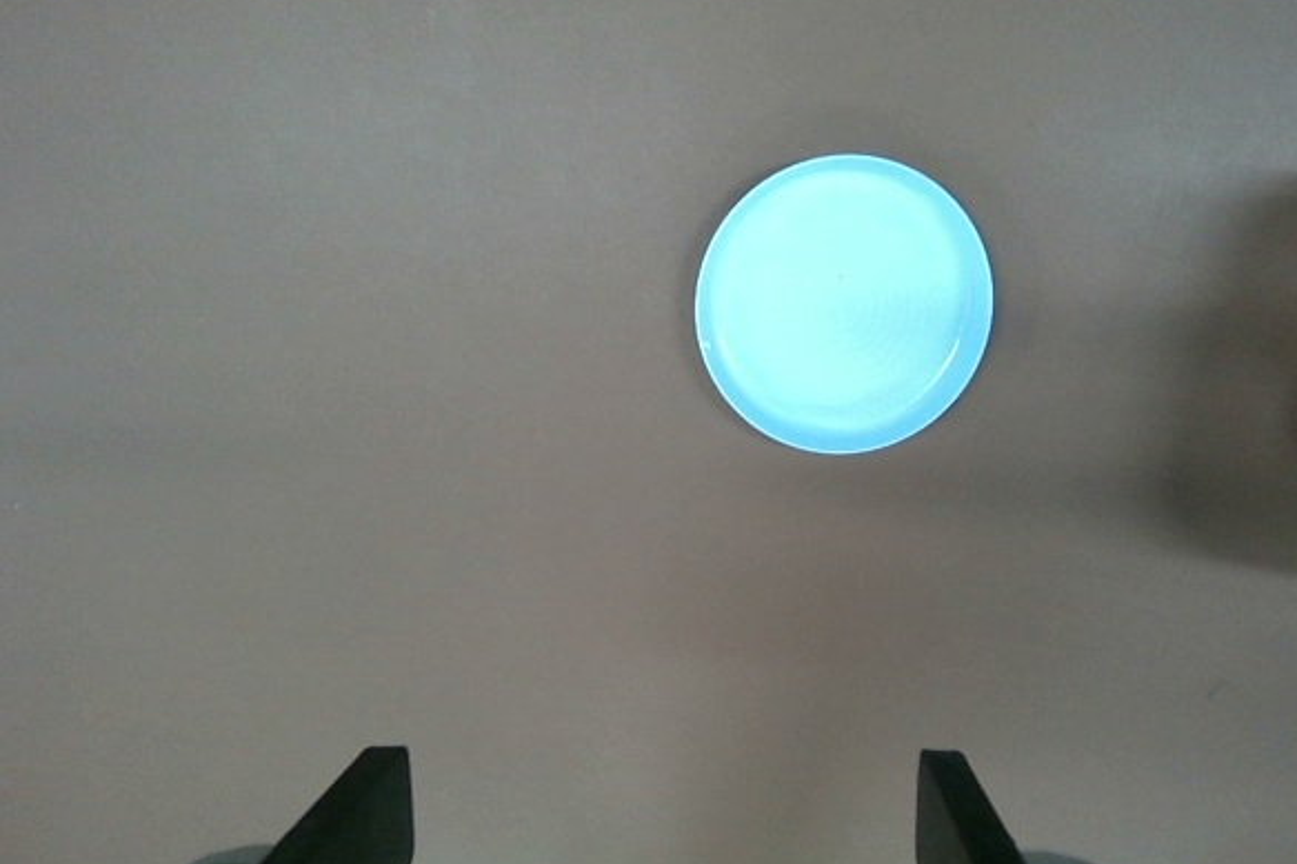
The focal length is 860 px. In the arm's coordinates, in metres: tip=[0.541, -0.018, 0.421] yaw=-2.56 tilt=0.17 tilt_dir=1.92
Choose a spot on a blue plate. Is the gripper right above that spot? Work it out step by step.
Blue plate: pixel (842, 303)
Going straight down, the gripper lands at: (726, 407)
Error right in the image ≈ 0.076 m
Error up in the image ≈ 0.068 m
Image right, in the arm's axes = (cos(yaw), sin(yaw)) = (cos(-2.56), sin(-2.56)) = (-0.836, -0.549)
Image up, in the arm's axes = (-sin(yaw), cos(yaw)) = (0.549, -0.836)
Move = error right × image right + error up × image up = 0.076 × (-0.836, -0.549) + 0.068 × (0.549, -0.836) = (-0.026, -0.099) m
Goal = tip + move = (0.541, -0.018) + (-0.026, -0.099) = (0.515, -0.117) m
Length of the move = √((-0.026)² + (-0.099)²) = 0.102 m
Lined up (within 0.02 m)? 0.102 ≥ 0.02, so no
